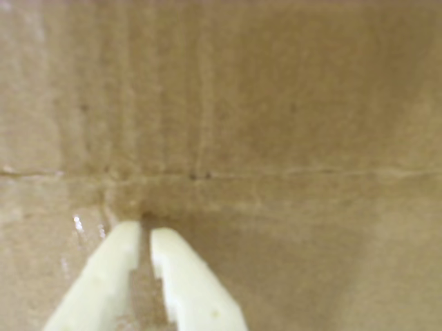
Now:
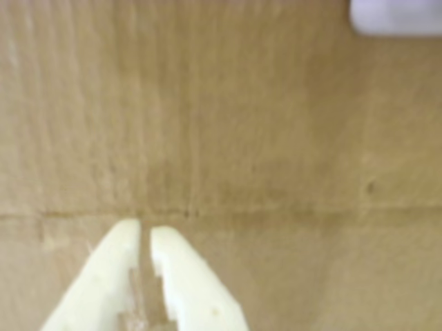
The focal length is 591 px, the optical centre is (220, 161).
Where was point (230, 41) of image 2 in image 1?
out of view
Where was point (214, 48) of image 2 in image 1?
out of view
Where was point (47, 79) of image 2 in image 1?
out of view
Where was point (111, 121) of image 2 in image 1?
[80, 33]
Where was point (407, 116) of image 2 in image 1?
out of view
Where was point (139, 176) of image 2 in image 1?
[124, 120]
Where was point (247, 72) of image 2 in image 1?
out of view
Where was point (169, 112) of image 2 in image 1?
[170, 21]
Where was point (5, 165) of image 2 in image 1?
out of view
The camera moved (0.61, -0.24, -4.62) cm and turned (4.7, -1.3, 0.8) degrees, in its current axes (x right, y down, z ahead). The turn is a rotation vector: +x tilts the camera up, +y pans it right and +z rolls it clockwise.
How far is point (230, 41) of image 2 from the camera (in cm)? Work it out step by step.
Same point in image 1: out of view, so can't triangulate
Depth ≈ 13.0 cm
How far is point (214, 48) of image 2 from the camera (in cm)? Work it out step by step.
Same point in image 1: out of view, so can't triangulate
Depth ≈ 13.1 cm
